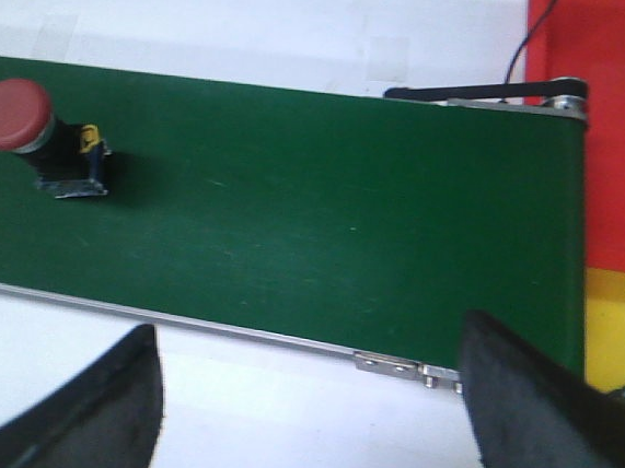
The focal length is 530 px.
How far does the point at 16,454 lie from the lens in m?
0.07

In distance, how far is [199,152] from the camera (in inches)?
12.69

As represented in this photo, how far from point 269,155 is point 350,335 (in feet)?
0.38

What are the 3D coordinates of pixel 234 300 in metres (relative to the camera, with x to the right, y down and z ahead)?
(-0.042, 0.036, 0.292)

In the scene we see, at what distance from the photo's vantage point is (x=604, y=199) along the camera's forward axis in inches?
13.92

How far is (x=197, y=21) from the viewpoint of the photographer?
441 millimetres

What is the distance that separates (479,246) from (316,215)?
0.294 ft

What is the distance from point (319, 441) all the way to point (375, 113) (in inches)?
7.95

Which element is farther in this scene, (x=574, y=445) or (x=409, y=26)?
(x=409, y=26)

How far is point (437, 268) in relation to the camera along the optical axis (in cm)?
28.6

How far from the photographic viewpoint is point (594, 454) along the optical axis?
0.222 ft

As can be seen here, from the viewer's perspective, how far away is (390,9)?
426 millimetres

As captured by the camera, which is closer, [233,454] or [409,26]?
[233,454]

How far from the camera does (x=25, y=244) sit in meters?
0.32

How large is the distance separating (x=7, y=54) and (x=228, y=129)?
25.5cm

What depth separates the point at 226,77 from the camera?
419 millimetres

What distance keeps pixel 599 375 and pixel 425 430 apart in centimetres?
10.7

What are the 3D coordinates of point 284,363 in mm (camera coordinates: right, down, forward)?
(-18, 84, 350)

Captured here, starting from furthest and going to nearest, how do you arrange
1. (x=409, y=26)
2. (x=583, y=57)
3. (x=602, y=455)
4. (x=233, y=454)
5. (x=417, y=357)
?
(x=409, y=26) → (x=583, y=57) → (x=233, y=454) → (x=417, y=357) → (x=602, y=455)

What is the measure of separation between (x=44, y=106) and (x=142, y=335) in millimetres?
193

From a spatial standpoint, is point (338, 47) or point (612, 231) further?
point (338, 47)

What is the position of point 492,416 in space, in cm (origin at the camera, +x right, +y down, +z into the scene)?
(3.3, 3.4, 10.1)

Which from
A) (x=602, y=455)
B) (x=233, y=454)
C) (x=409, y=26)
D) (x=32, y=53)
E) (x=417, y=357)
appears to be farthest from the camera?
(x=32, y=53)
